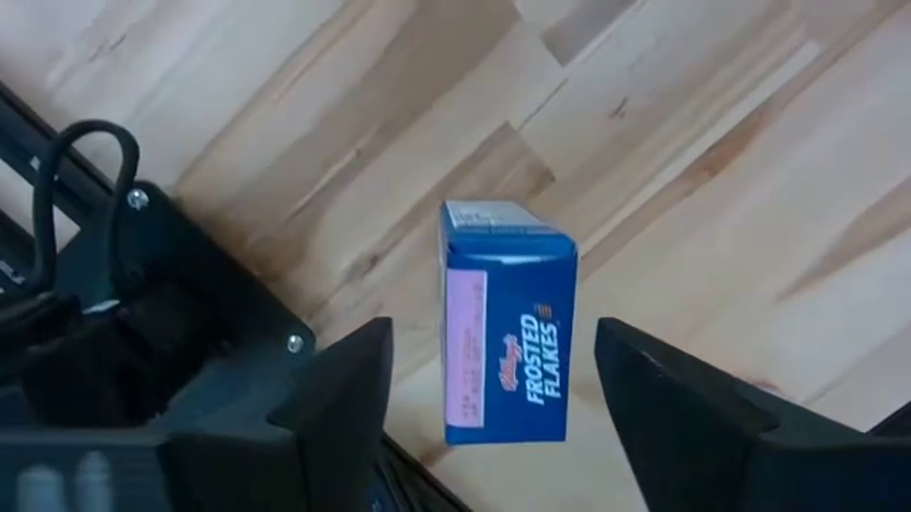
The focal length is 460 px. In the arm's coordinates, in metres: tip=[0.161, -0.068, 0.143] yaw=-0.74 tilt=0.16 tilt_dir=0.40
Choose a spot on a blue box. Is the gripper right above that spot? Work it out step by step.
Blue box: pixel (508, 326)
Where the gripper would land: (483, 298)
Offset right in the picture ≈ 0.009 m
Offset up in the picture ≈ -0.010 m
Picture right, in the arm's axes = (cos(yaw), sin(yaw)) = (cos(-0.74), sin(-0.74)) = (0.738, -0.674)
Picture up, in the arm's axes = (-sin(yaw), cos(yaw)) = (0.674, 0.738)
Move = offset right × picture right + offset up × picture up = 0.009 × (0.738, -0.674) + (-0.010) × (0.674, 0.738) = (0.000, -0.013) m
New position = tip + move = (0.161, -0.068) + (0.000, -0.013) = (0.161, -0.081) m
Length of the move = √(0.000² + (-0.013)²) = 0.013 m
Lined up (within 0.02 m)? 0.013 < 0.02, so yes
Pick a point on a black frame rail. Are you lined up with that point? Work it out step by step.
Black frame rail: pixel (170, 285)
Where the gripper would land: (483, 298)
Offset right in the picture ≈ -0.150 m
Offset up in the picture ≈ -0.018 m (measured parallel to the ground, though from here the point appears above the landing spot)
Picture right, in the arm's axes = (cos(yaw), sin(yaw)) = (cos(-0.74), sin(-0.74)) = (0.738, -0.674)
Picture up, in the arm's axes = (-sin(yaw), cos(yaw)) = (0.674, 0.738)
Move = offset right × picture right + offset up × picture up = -0.150 × (0.738, -0.674) + (-0.018) × (0.674, 0.738) = (-0.123, 0.088) m
New position = tip + move = (0.161, -0.068) + (-0.123, 0.088) = (0.038, 0.020) m
Length of the move = √((-0.123)² + 0.088²) = 0.151 m
Lined up (within 0.02 m)? 0.151 ≥ 0.02, so no
